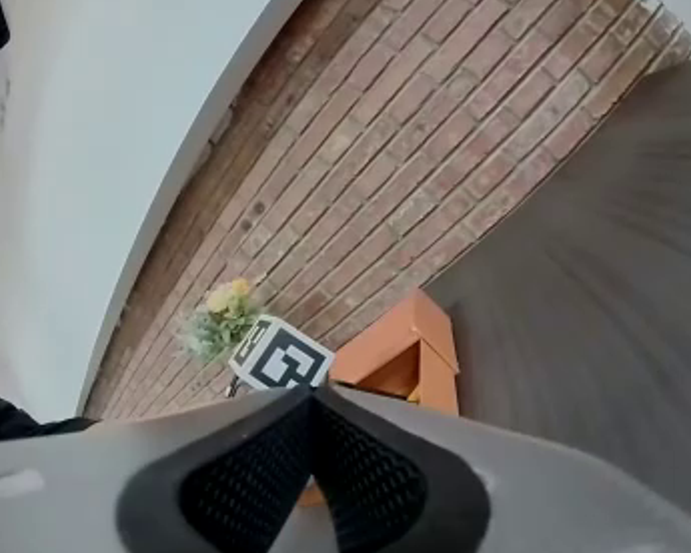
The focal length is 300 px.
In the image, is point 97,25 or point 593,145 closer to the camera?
point 593,145

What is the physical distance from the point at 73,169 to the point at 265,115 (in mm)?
789

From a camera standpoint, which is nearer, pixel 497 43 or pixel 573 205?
pixel 573 205

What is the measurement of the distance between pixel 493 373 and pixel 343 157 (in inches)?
21.74

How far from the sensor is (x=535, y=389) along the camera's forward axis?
24.6 cm

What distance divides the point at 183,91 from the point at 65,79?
26.45 inches

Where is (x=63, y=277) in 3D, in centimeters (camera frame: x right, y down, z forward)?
(-126.9, 3.9, 105.4)

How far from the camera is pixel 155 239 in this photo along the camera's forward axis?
948mm

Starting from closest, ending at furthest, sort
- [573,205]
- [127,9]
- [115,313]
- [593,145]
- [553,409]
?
[553,409]
[573,205]
[593,145]
[127,9]
[115,313]

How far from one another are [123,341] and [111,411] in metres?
0.902

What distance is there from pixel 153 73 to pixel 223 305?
63.6 cm

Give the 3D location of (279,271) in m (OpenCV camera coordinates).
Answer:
(-0.184, -0.012, 0.838)

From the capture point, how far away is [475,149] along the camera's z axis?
1.929 feet

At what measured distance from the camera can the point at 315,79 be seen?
62.2 centimetres

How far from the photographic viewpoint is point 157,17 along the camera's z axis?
0.527 m

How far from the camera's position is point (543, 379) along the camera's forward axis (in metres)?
0.246

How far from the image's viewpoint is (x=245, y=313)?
2.328 feet

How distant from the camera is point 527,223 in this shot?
50.7 centimetres

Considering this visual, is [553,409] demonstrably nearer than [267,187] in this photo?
Yes

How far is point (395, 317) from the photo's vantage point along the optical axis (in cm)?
45.4

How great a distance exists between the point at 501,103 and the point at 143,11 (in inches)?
36.86

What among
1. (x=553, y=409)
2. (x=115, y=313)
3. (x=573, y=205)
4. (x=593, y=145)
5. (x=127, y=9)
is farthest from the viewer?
(x=115, y=313)

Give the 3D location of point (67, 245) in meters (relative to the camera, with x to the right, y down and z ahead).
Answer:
(-1.143, -0.100, 0.961)
